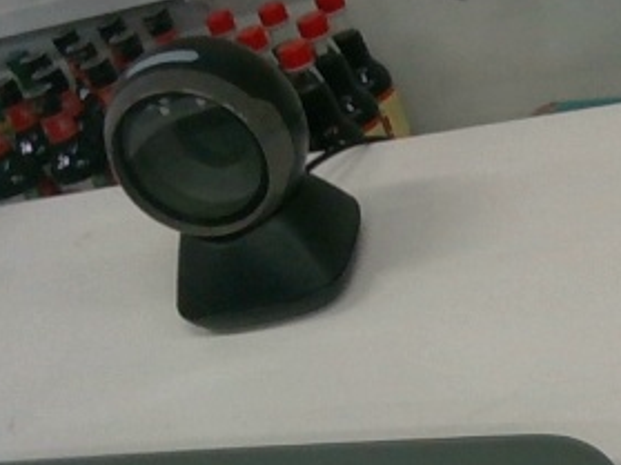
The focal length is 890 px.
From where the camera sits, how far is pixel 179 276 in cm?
49.1

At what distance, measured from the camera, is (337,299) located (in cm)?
47.0

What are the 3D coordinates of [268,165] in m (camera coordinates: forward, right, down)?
(0.436, -0.018, -0.031)

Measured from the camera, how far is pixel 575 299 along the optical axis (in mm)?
398

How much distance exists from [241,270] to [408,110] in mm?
709

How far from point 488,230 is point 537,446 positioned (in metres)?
0.18

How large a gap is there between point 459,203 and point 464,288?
77 millimetres

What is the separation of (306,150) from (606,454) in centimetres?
21.4

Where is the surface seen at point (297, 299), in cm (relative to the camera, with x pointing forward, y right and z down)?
(45.6, -0.6, 3.4)

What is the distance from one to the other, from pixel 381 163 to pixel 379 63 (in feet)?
1.61

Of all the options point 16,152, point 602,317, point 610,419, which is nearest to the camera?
point 610,419

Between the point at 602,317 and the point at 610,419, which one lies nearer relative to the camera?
the point at 610,419

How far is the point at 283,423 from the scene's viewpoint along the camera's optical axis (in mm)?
405

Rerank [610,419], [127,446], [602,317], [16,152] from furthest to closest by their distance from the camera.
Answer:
[16,152]
[127,446]
[602,317]
[610,419]

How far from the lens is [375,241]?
19.76 inches

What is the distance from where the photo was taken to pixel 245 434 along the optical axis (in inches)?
16.11

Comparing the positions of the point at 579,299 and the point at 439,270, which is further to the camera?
the point at 439,270

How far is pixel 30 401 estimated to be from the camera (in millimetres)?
501

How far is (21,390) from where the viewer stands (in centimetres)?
51.4

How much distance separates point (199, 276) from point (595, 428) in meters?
0.23

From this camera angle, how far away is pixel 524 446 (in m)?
0.31

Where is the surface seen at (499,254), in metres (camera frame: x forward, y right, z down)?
(0.449, 0.096, 0.011)
